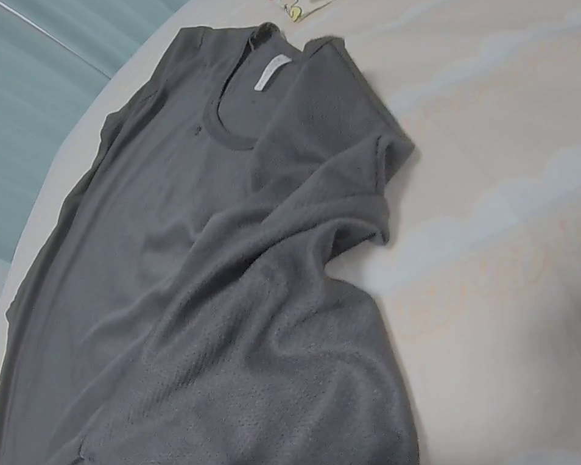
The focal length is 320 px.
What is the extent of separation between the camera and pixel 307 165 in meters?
0.15

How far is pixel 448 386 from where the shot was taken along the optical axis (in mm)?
75

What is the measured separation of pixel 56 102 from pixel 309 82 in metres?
1.90

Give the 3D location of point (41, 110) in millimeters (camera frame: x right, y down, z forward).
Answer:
(-1304, -748, 1441)

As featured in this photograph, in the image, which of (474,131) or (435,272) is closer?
(435,272)

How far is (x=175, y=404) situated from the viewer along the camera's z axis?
13.9 centimetres

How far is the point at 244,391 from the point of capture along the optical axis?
12.3cm

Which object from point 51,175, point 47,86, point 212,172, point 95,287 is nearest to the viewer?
point 212,172

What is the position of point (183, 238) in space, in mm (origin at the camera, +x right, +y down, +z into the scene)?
(-63, 2, 183)

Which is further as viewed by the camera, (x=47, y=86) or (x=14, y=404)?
(x=47, y=86)

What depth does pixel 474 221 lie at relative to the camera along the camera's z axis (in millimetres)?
98

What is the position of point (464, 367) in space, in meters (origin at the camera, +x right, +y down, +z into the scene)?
(0.049, 0.035, 0.076)

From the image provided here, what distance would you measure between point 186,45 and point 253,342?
0.37 metres

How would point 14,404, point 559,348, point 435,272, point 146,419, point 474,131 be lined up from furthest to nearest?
point 14,404 → point 146,419 → point 474,131 → point 435,272 → point 559,348

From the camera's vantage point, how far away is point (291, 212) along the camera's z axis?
15.1cm

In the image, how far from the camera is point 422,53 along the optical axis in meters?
0.16

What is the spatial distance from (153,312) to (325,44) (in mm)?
179

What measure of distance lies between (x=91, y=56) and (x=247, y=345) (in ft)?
5.85

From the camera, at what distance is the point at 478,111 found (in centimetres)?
12.0

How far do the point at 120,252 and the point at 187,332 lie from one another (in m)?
0.12

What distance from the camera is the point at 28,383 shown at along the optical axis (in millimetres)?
260

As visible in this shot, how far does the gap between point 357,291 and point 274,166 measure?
0.237 feet

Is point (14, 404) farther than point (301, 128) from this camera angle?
Yes
